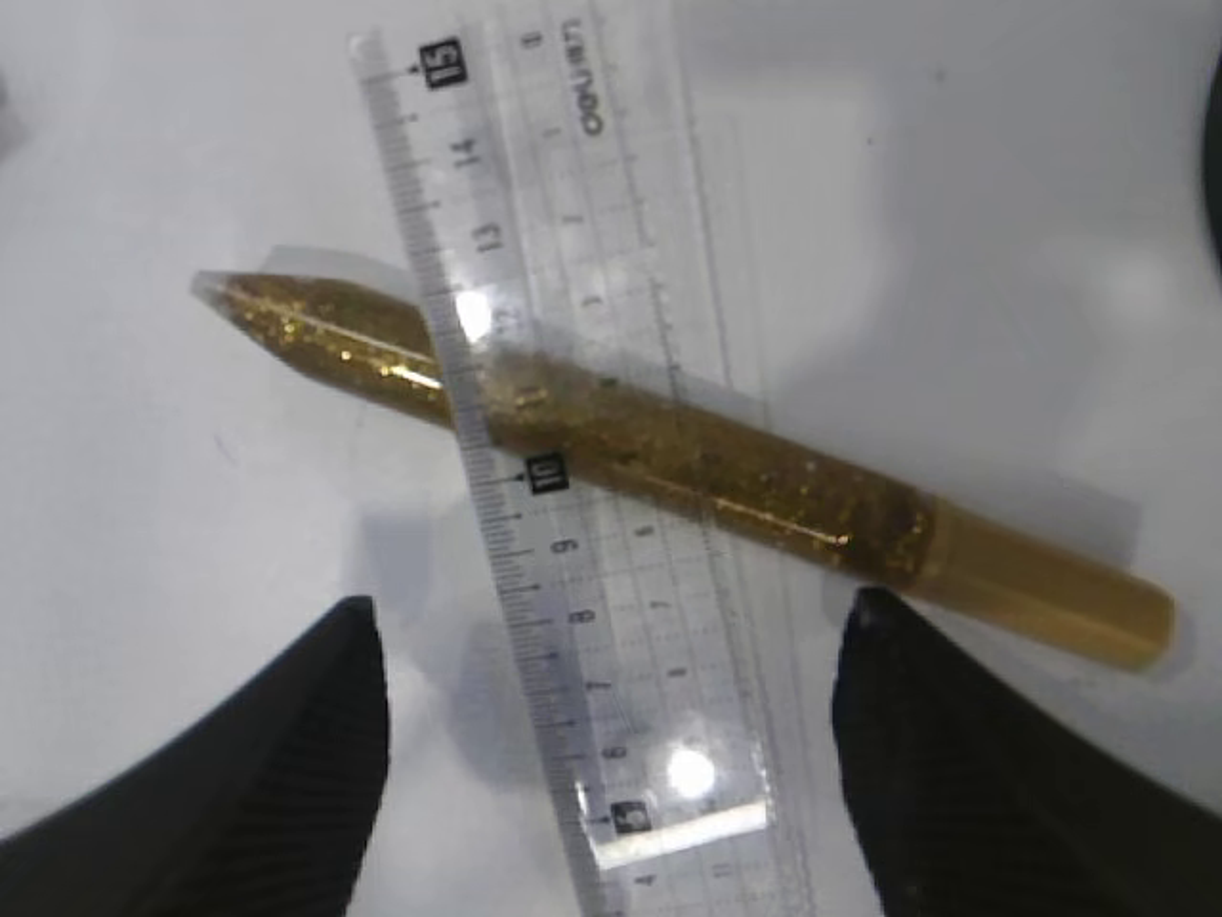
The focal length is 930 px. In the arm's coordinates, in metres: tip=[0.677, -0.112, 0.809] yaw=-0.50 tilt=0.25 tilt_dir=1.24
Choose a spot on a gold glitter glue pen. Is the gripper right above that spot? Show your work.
Gold glitter glue pen: at (354, 339)
Where the gripper would land: (606, 603)
Gap right in the picture ≈ -0.033 m
Gap up in the picture ≈ 0.035 m
Picture right, in the arm's axes = (cos(yaw), sin(yaw)) = (cos(-0.50), sin(-0.50)) = (0.878, -0.479)
Picture up, in the arm's axes = (-sin(yaw), cos(yaw)) = (0.479, 0.878)
Move = gap right × picture right + gap up × picture up = -0.033 × (0.878, -0.479) + 0.035 × (0.479, 0.878) = (-0.012, 0.047) m
Target = tip + move = (0.677, -0.112) + (-0.012, 0.047) = (0.665, -0.065) m
Length of the move = √((-0.012)² + 0.047²) = 0.049 m
Lined up (within 0.02 m)? 0.049 ≥ 0.02, so no
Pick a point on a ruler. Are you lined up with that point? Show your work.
Ruler: at (531, 132)
Where the gripper would land: (606, 603)
Gap right in the picture ≈ -0.009 m
Gap up in the picture ≈ 0.060 m
Picture right, in the arm's axes = (cos(yaw), sin(yaw)) = (cos(-0.50), sin(-0.50)) = (0.878, -0.479)
Picture up, in the arm's axes = (-sin(yaw), cos(yaw)) = (0.479, 0.878)
Move = gap right × picture right + gap up × picture up = -0.009 × (0.878, -0.479) + 0.060 × (0.479, 0.878) = (0.021, 0.057) m
Target = tip + move = (0.677, -0.112) + (0.021, 0.057) = (0.698, -0.055) m
Length of the move = √(0.021² + 0.057²) = 0.061 m
Lined up (within 0.02 m)? 0.061 ≥ 0.02, so no
